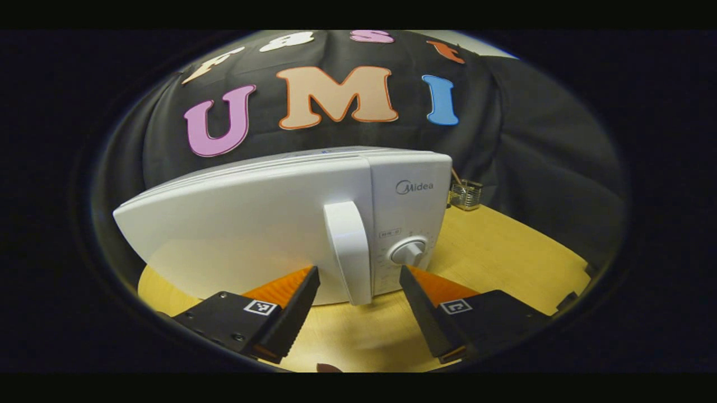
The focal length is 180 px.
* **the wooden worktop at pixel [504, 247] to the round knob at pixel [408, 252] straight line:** 310 millimetres.
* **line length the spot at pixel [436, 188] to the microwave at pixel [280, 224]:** 129 millimetres.
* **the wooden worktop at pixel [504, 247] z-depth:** 292 millimetres.
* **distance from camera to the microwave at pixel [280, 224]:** 122 millimetres.
